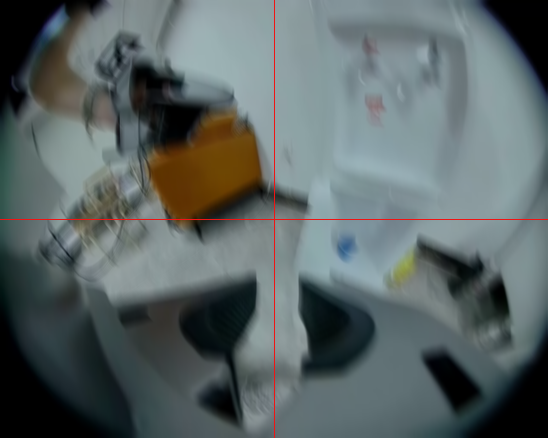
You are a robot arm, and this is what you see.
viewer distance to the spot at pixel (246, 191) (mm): 1132
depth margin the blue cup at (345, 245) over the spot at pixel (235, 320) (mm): 394
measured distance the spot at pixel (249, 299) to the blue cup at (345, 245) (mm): 479
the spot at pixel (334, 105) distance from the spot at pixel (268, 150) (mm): 682
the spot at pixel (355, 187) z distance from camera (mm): 261
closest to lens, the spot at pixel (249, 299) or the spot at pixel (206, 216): spot at pixel (249, 299)
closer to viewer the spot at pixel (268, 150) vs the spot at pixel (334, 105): spot at pixel (334, 105)
